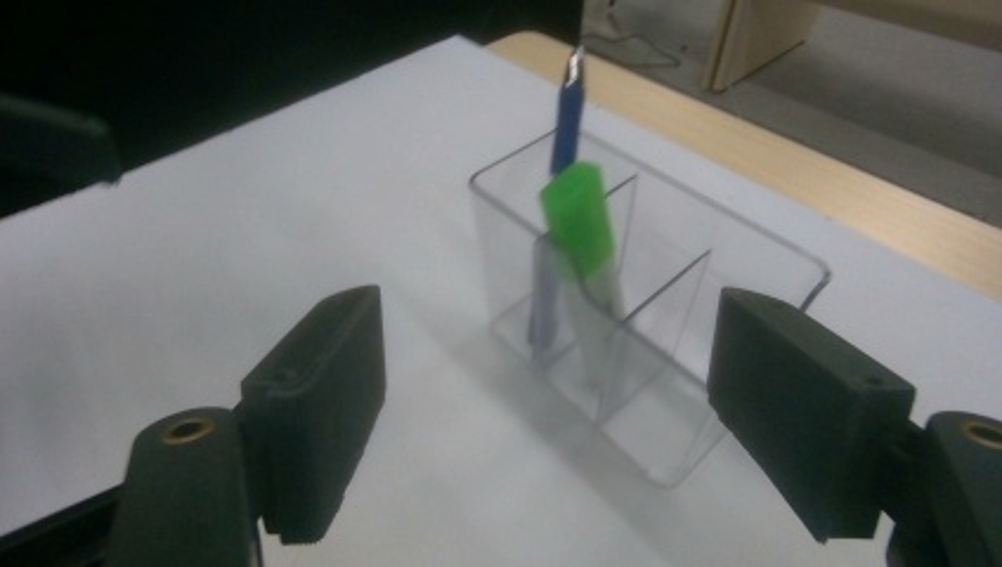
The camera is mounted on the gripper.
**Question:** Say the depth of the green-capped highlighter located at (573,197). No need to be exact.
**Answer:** 7 in.

